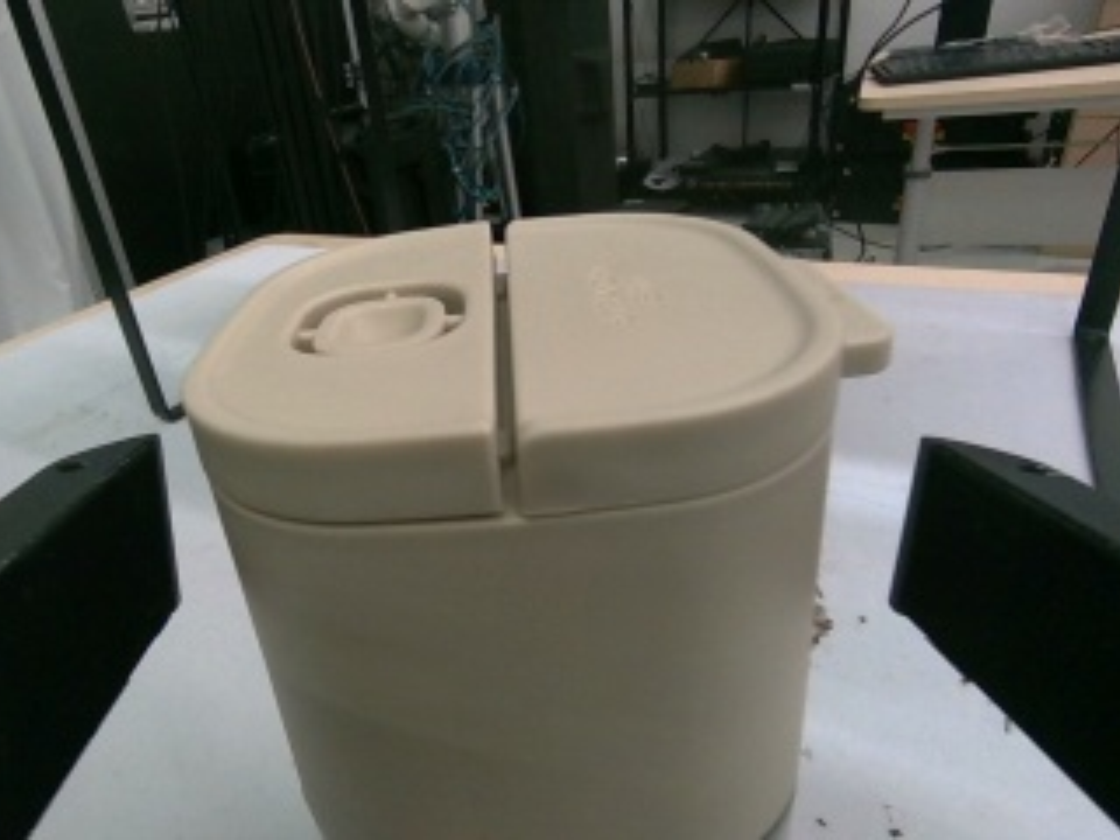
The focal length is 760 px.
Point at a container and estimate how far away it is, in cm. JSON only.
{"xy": [474, 533], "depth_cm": 5.8}
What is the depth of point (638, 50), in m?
3.094
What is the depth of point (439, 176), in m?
2.150
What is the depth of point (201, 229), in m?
1.995
